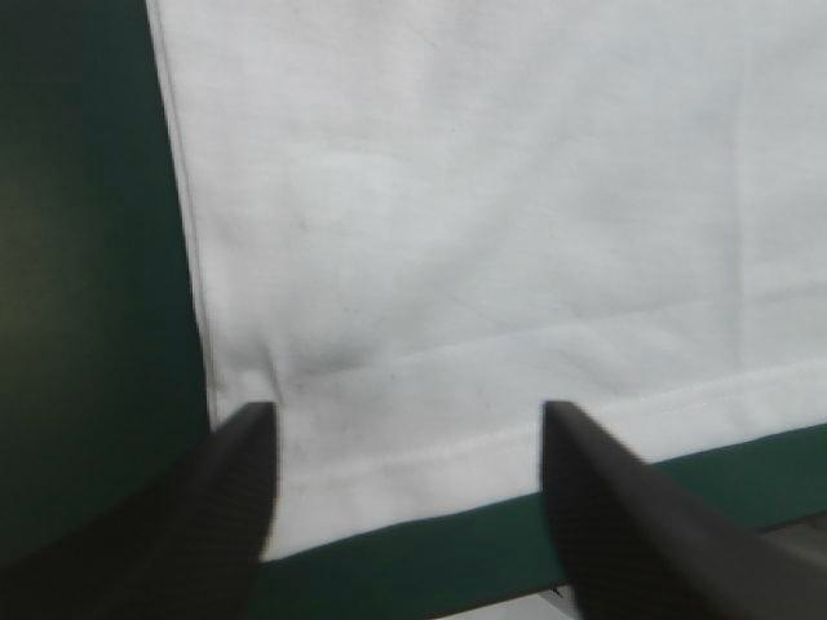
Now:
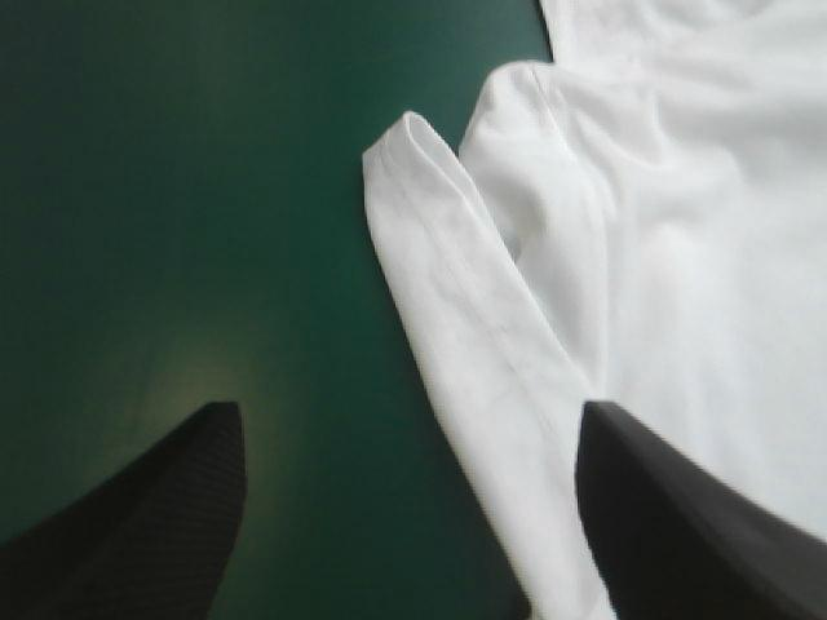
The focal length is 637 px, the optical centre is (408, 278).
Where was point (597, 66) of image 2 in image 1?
out of view
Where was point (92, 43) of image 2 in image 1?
out of view
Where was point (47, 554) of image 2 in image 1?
on the gripper
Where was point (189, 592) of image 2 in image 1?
on the gripper
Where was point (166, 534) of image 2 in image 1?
on the gripper
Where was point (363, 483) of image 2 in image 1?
out of view
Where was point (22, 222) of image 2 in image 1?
out of view
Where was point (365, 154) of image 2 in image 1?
out of view
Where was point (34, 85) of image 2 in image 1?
out of view
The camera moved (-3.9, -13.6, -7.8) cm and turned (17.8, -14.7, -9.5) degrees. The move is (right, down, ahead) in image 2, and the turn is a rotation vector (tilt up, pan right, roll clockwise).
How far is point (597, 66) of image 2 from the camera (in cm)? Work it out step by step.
Same point in image 1: out of view, so can't triangulate
Depth ~ 27.6 cm
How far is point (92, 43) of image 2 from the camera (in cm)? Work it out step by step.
Same point in image 1: out of view, so can't triangulate
Depth ~ 30.6 cm
